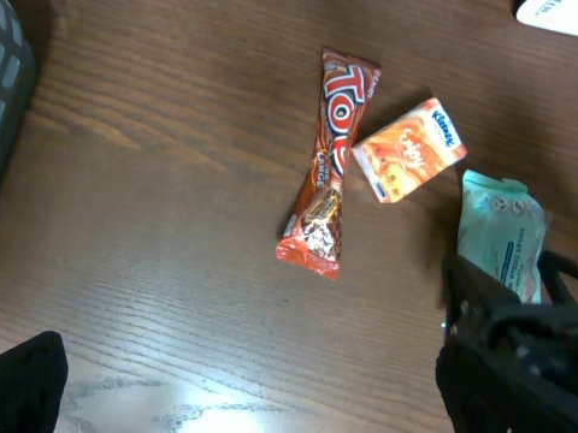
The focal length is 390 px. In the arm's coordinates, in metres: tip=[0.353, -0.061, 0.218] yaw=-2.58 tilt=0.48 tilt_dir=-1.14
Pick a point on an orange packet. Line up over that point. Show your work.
Orange packet: at (403, 155)
Spot straight below the gripper: (229, 262)
Error right in the image ≈ 0.131 m
Error up in the image ≈ 0.085 m
Image right, in the arm's axes = (cos(yaw), sin(yaw)) = (cos(-2.58), sin(-2.58)) = (-0.846, -0.533)
Image up, in the arm's axes = (-sin(yaw), cos(yaw)) = (0.533, -0.846)
Move = error right × image right + error up × image up = 0.131 × (-0.846, -0.533) + 0.085 × (0.533, -0.846) = (-0.066, -0.142) m
Target = tip + move = (0.353, -0.061) + (-0.066, -0.142) = (0.287, -0.203) m
Length of the move = √((-0.066)² + (-0.142)²) = 0.157 m
Lined up before the move (within 0.02 m)? 0.157 ≥ 0.02, so no
